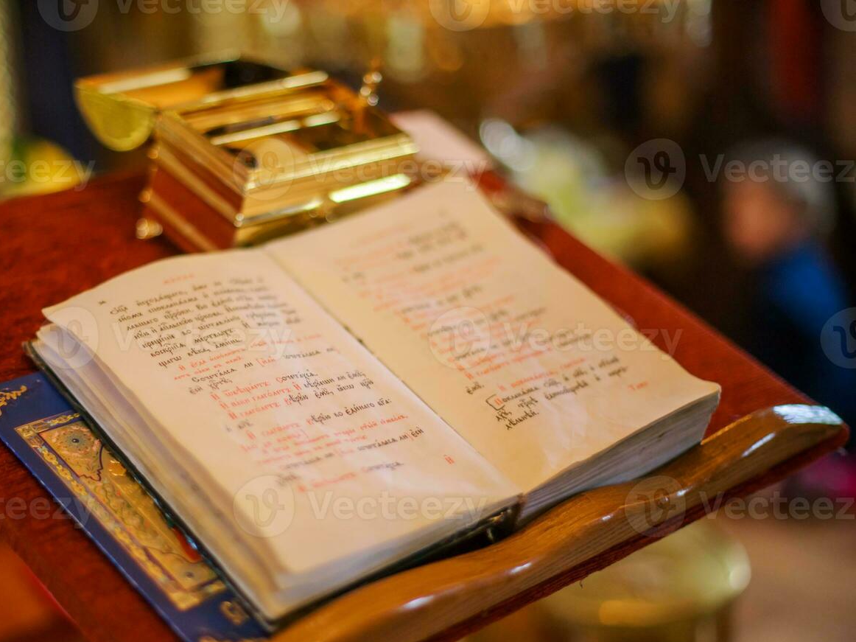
Checking the gold box @ (247, 147) against the book page @ (279, 410), the farther from the camera turns out to be the gold box.
The depth of the open book @ (365, 388) is 745 millimeters.
The distance from the camera to the blue book @ (118, 517) comes out to 700 millimeters.
Measured along its longest side, the gold box @ (247, 147) is about 186 millimeters.
